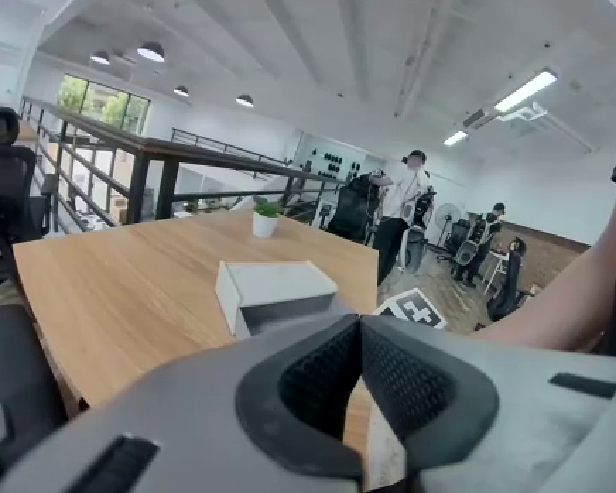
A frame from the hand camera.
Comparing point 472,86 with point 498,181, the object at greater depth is point 498,181.
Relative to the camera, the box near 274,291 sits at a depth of 0.47 m.
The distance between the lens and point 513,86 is 1.63 m.
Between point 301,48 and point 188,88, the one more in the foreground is point 301,48.
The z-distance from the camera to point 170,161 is 0.85 m.
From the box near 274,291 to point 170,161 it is 0.80 m.
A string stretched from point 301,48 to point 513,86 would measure 4.26 m.
